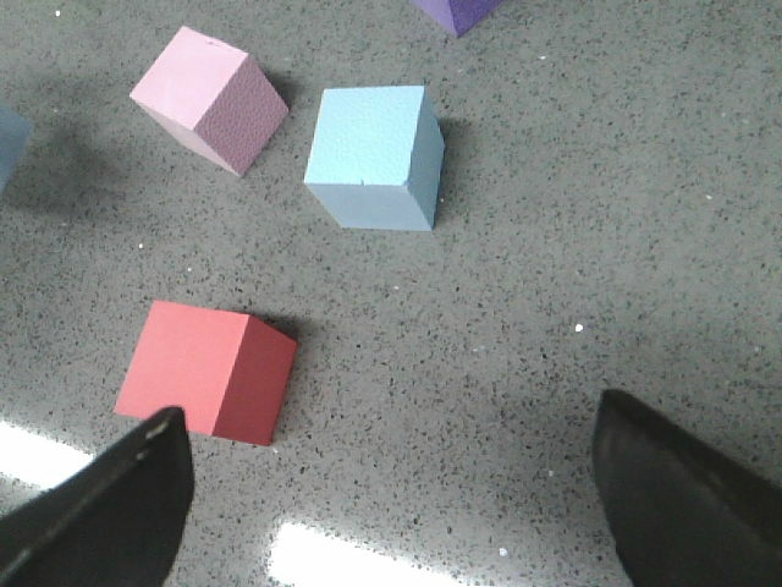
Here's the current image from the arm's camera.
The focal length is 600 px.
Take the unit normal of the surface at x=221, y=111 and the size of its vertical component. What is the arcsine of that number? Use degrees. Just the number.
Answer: 0
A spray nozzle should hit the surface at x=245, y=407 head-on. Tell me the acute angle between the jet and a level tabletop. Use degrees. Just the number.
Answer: 1
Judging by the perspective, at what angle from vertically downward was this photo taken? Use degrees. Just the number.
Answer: 25
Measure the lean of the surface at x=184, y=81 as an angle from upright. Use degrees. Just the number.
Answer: 90
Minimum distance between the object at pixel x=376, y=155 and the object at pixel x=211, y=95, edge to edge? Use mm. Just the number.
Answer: 66
